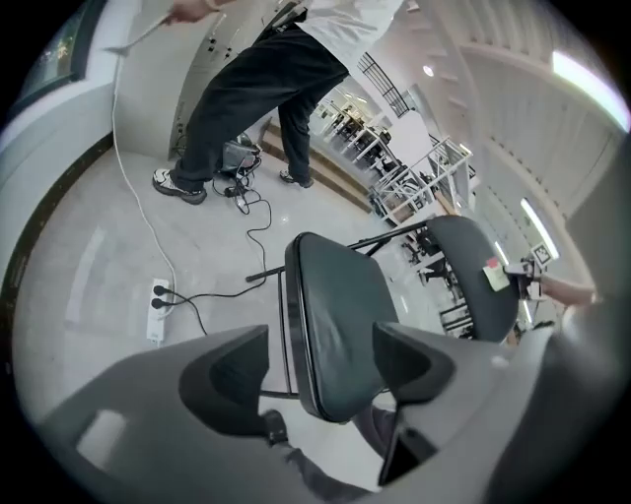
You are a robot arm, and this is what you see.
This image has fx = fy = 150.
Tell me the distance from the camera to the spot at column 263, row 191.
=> approx. 93.1cm
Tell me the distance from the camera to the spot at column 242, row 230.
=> approx. 68.4cm
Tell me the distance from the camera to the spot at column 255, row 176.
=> approx. 94.5cm
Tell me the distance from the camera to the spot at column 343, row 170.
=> approx. 183.6cm
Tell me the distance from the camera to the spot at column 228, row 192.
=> approx. 69.6cm
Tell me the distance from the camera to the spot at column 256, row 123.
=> approx. 131.6cm
